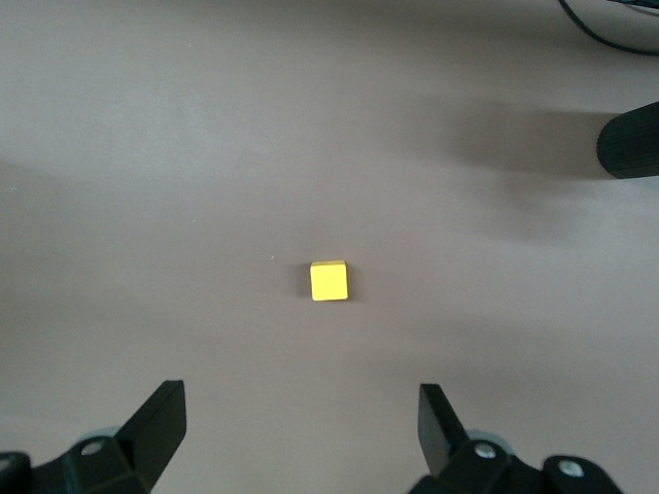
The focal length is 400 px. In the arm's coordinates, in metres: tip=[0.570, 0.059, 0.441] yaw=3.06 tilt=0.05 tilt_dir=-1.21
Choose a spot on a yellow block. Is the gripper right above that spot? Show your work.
Yellow block: at (327, 273)
Going straight down, the gripper lands at: (328, 271)
Error right in the picture ≈ 0.000 m
Error up in the picture ≈ -0.002 m
Picture right, in the arm's axes = (cos(yaw), sin(yaw)) = (cos(3.06), sin(3.06)) = (-0.997, 0.082)
Picture up, in the arm's axes = (-sin(yaw), cos(yaw)) = (-0.082, -0.997)
Move = error right * picture right + error up * picture up = 0.000 * (-0.997, 0.082) + (-0.002) * (-0.082, -0.997) = (0.000, 0.002) m
Target = tip + move = (0.570, 0.059) + (0.000, 0.002) = (0.570, 0.061) m
Length of the move = sqrt(0.000^2 + 0.002^2) = 0.002 m
Lined up (within 0.02 m)? 0.002 < 0.02, so yes
